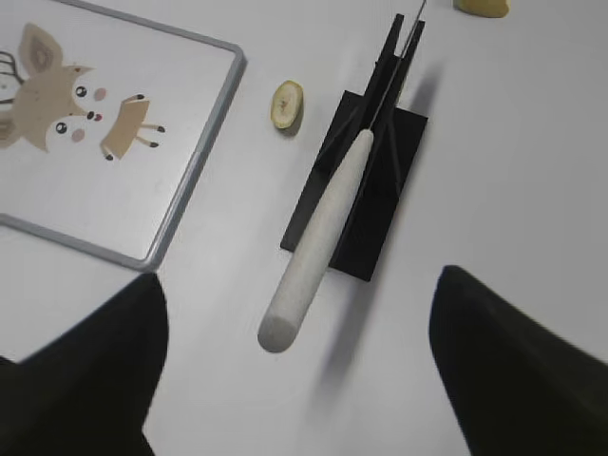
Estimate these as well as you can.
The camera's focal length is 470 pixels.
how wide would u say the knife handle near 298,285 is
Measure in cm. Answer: About 1.8 centimetres.
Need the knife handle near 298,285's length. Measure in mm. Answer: close to 132 millimetres
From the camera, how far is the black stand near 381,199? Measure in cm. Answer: 39.6 centimetres or so.
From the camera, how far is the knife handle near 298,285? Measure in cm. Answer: The depth is 22.9 centimetres.
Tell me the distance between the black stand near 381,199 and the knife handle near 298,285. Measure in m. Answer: Around 0.186 metres, point to point.
